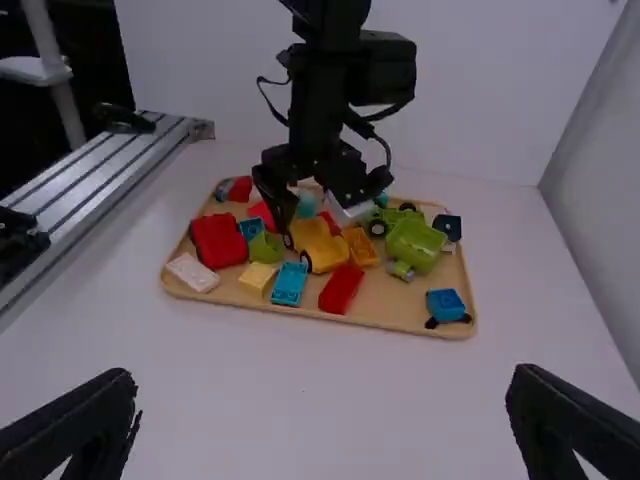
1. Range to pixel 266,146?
about 76.6 cm
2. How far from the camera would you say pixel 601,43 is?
about 57.8 cm
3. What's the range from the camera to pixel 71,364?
about 38.1 cm
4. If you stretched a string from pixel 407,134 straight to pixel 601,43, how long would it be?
about 30.9 cm
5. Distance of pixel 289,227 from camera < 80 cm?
yes
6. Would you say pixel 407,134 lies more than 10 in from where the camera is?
yes
